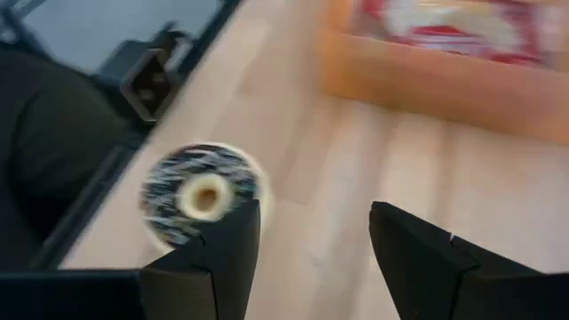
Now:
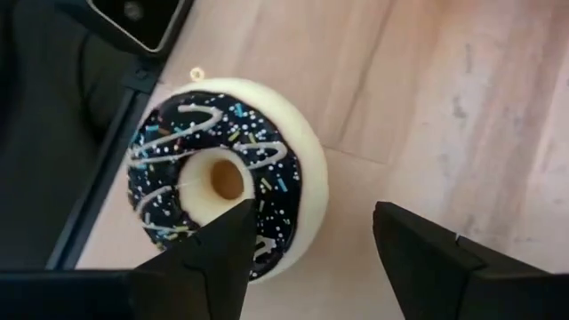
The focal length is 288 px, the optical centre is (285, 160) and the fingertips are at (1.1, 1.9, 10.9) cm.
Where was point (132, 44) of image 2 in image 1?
[133, 114]
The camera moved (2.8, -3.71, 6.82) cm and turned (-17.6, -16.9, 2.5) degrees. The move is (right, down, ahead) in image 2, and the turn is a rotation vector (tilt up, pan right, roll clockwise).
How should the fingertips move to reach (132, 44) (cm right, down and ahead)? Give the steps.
Same point in image 1: (133, 114)
Lens distortion: small
Without the rotation = (133, 114) rotated by (17.6, 16.9, -2.5) degrees = (217, 31)
Disparity in x = 217 − 132 = 85 px
Pixels from centre = 217 − 285 = -68 px
Depth = (focal length × move right − pixels from centre × move ahead) ÷ disparity = (288 × 2.8 − (-68) × 6.82) ÷ 85 = (806.4 − (-463.76)) ÷ 85 = 1270.16 ÷ 85 = 14.9 cm
Right of the camera ≈ -8.1 cm
Down from the camera ≈ -6.1 cm
Offset = (right, down, depth) − fingertips = (-8.1, -6.1, 14.9) − (1.1, 1.9, 10.9) = (-9.2, -8.0, 4.0) cm
Is that point where the fingertips would close? no
